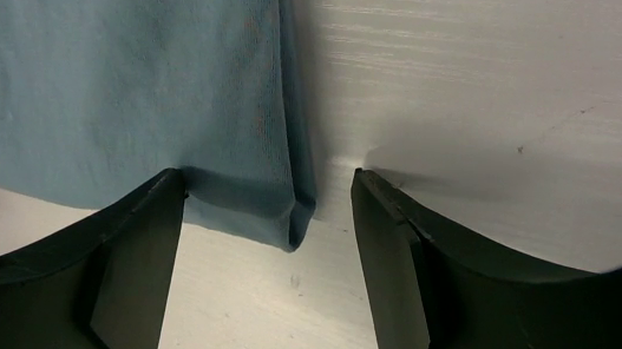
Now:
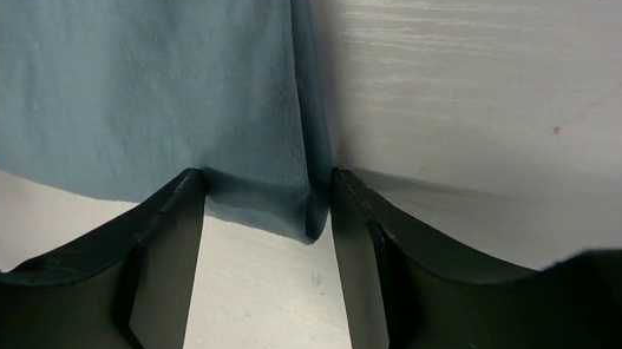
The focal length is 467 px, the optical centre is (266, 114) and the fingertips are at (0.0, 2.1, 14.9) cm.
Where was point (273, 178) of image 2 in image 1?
[258, 190]
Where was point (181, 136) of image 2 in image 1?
[166, 151]
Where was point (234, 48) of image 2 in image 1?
[223, 69]
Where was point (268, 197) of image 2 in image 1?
[252, 207]
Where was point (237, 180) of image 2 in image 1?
[221, 191]
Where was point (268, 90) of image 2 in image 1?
[257, 110]
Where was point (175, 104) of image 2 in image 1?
[161, 120]
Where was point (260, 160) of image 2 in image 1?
[245, 174]
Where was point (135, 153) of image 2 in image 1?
[118, 167]
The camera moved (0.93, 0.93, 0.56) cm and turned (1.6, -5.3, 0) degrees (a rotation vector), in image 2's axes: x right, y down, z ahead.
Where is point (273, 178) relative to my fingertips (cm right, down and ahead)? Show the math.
Same point in image 1: (258, 190)
Lens distortion: small
Corrected for the turn = (258, 190) rotated by (-1.6, 5.3, 0) degrees = (301, 204)
Disparity in x = 301 - 273 = 28 px
Pixels from centre = 301 - 266 = 35 px
Depth = (focal length * move right - pixels from centre * move ahead) / disparity = (467 * 0.93 - 35 * 0.56) / 28 = (434.31 - 19.6) / 28 = 414.71 / 28 = 14.8 cm
Right of the camera = (x - centre x) * depth / focal length = (273 - 266) * 14.8 / 467 = 0.2 cm
Down from the camera = (y - centre y) * depth / focal length = (178 - 114) * 14.8 / 467 = 2.0 cm
From the fingertips = (right, down, depth) - fingertips = (0.2, 2.0, 14.8) - (0.0, 2.1, 14.9) = (0.2, -0.1, -0.1) cm
Would the fingertips close on that exact spot? yes
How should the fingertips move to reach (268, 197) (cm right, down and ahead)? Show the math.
Same point in image 1: (252, 207)
Lens distortion: small
Corrected for the turn = (252, 207) rotated by (-1.6, 5.3, 0) degrees = (295, 221)
Disparity in x = 295 - 268 = 27 px
Pixels from centre = 295 - 266 = 29 px
Depth = (focal length * move right - pixels from centre * move ahead) / disparity = (467 * 0.93 - 29 * 0.56) / 27 = (434.31 - 16.24) / 27 = 418.07 / 27 = 15.5 cm
Right of the camera = (x - centre x) * depth / focal length = (268 - 266) * 15.5 / 467 = 0.1 cm
Down from the camera = (y - centre y) * depth / focal length = (197 - 114) * 15.5 / 467 = 2.8 cm
From the fingertips = (right, down, depth) - fingertips = (0.1, 2.8, 15.5) - (0.0, 2.1, 14.9) = (0.1, 0.7, 0.6) cm
Would the fingertips close on that exact spot? yes
